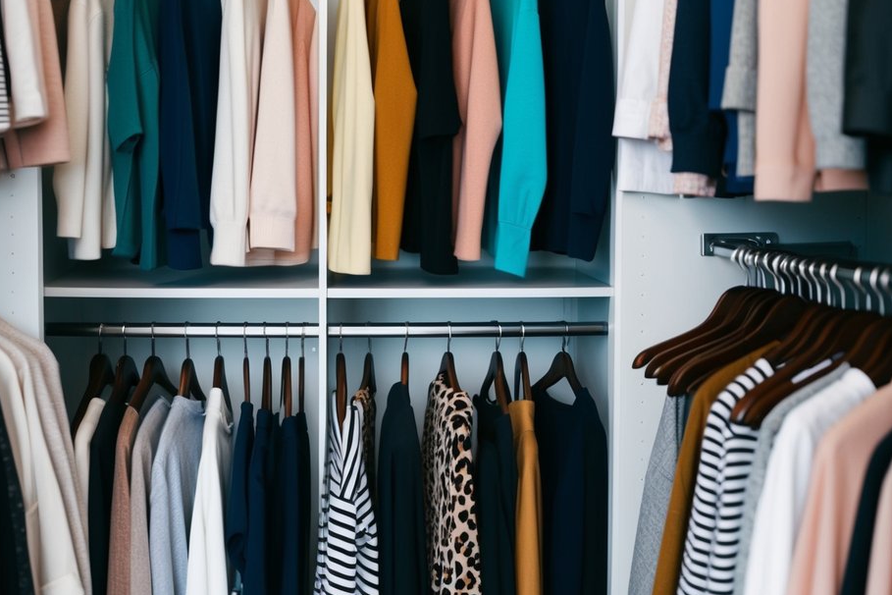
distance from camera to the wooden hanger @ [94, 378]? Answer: 2640 millimetres
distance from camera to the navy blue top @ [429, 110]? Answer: 2519 millimetres
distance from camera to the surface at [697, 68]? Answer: 2043 millimetres
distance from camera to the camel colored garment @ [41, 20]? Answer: 2277 millimetres
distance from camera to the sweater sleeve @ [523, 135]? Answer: 2527 millimetres
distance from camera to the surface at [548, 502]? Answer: 2573 millimetres
